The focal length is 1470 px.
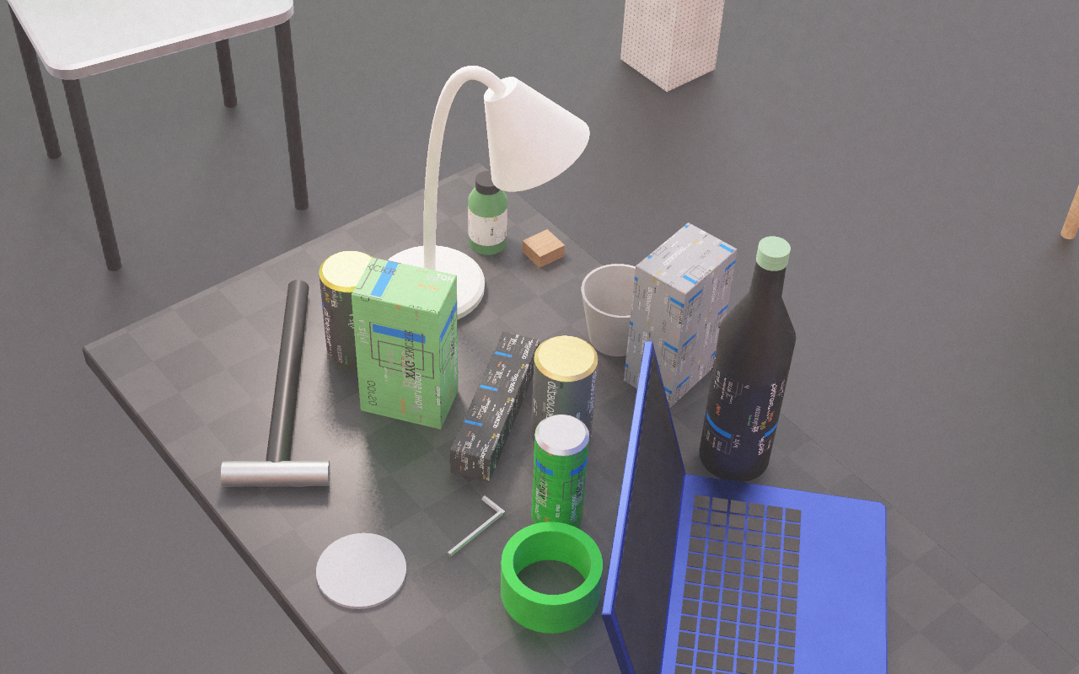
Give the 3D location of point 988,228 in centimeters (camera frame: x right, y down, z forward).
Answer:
(89.3, -21.5, 291.6)

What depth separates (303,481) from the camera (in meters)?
1.522

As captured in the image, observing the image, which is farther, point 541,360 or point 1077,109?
point 1077,109

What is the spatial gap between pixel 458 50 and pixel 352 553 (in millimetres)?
2017

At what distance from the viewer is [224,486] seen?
1524 mm

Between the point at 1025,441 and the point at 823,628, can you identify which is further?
the point at 1025,441

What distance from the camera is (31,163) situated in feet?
9.724

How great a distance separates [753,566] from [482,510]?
28.3cm

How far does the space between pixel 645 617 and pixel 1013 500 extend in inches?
51.26

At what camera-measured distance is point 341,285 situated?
1.579m

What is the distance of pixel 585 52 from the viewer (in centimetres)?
330.4

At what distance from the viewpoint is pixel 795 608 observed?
1.433 m

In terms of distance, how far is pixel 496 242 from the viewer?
5.876 ft

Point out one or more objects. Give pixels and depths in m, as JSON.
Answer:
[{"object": "hex key", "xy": [480, 528], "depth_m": 1.499}, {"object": "bottle", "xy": [487, 216], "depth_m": 1.759}]

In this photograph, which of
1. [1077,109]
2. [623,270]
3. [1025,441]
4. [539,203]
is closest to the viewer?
[623,270]

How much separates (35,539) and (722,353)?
1331 millimetres

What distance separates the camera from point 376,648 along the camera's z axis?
4.598 ft

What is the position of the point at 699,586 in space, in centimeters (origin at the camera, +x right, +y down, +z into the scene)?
(15.8, 24.7, 144.8)
